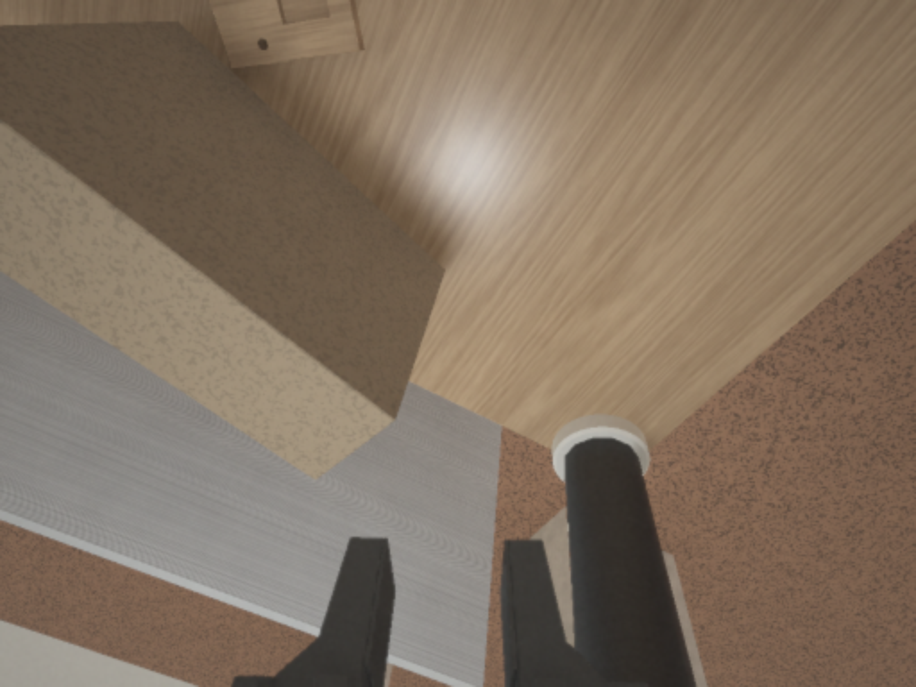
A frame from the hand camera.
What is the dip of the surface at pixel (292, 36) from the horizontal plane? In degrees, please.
0 degrees

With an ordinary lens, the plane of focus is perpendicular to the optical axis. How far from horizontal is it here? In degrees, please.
35 degrees

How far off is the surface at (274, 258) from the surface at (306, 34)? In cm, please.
15.6 cm

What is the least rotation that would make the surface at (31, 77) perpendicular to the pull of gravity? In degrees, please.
90 degrees

